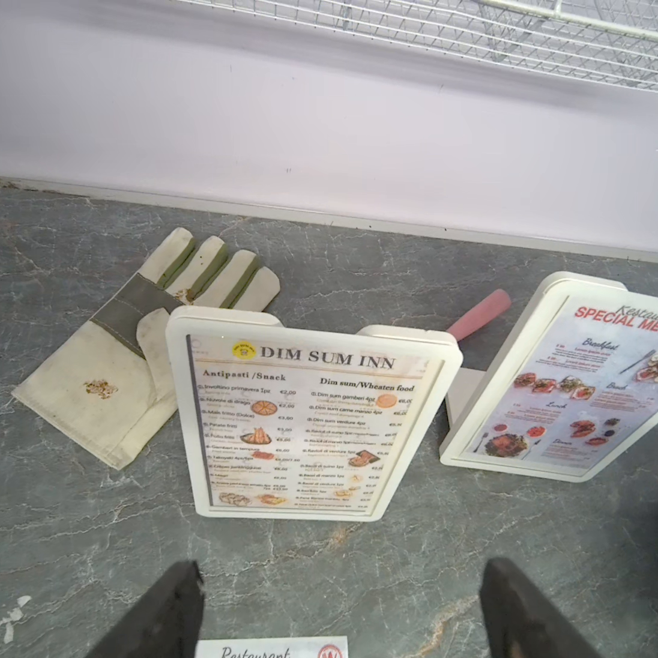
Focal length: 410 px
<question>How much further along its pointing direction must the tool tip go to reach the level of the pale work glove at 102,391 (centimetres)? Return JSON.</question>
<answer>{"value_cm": 27.4}</answer>
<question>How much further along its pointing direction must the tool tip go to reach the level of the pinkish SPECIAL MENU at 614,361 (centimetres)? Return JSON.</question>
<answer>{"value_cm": 21.7}</answer>
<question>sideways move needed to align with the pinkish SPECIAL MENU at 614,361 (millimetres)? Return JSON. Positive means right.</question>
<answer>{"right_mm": 219}</answer>
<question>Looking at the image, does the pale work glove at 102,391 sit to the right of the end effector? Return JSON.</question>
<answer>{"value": false}</answer>
